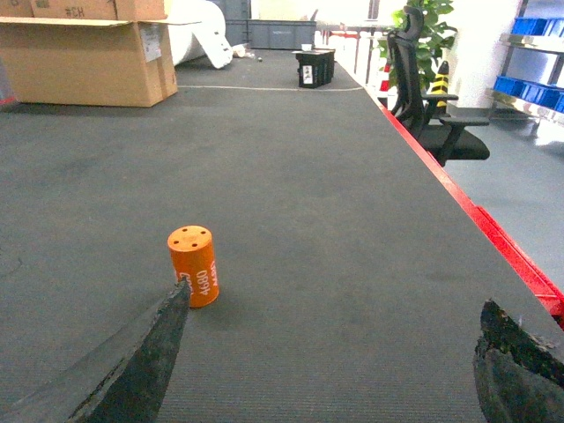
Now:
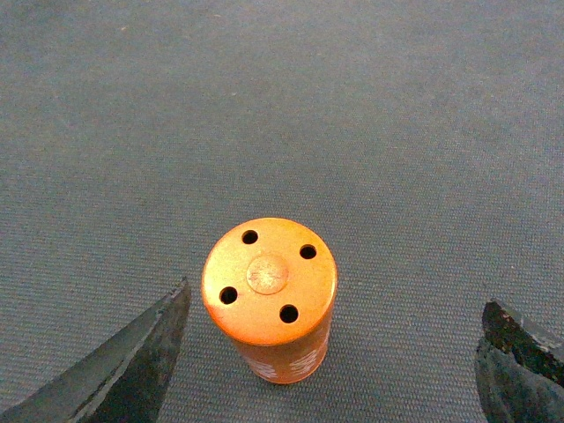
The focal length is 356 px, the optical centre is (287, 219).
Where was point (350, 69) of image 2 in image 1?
[249, 194]
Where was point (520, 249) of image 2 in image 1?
[312, 260]
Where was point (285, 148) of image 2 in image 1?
[210, 227]
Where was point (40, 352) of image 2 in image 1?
[82, 303]
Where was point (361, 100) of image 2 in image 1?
[252, 208]
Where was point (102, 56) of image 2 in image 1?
[112, 189]
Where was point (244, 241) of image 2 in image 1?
[183, 230]
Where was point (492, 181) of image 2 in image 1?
[307, 237]
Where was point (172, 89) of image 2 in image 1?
[152, 204]
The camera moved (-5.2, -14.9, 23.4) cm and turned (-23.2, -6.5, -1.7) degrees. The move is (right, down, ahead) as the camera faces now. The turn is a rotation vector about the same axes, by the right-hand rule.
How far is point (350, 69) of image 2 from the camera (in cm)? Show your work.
Same point in image 1: (249, 194)
Lens distortion: small
With the camera's turn undone = (249, 194) rotated by (23.2, 6.5, 1.7) degrees = (291, 36)
Shift in x = 291 - 350 = -59 px
Pixels from centre = 291 - 287 = 4 px
Depth = (focal length * move right - pixels from centre * move ahead) / shift = (356 * (-5.2) - 4 * 23.4) / (-59) = (-1851.2 - 93.6) / (-59) = -1944.8 / (-59) = 33.0 cm
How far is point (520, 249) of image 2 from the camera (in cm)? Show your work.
Same point in image 1: (312, 260)
Lens distortion: small
With the camera's turn undone = (312, 260) rotated by (23.2, 6.5, 1.7) degrees = (356, 113)
Shift in x = 356 - 520 = -164 px
Pixels from centre = 356 - 287 = 69 px
Depth = (focal length * move right - pixels from centre * move ahead) / shift = (356 * (-5.2) - 69 * 23.4) / (-164) = (-1851.2 - 1614.6) / (-164) = -3465.8 / (-164) = 21.1 cm
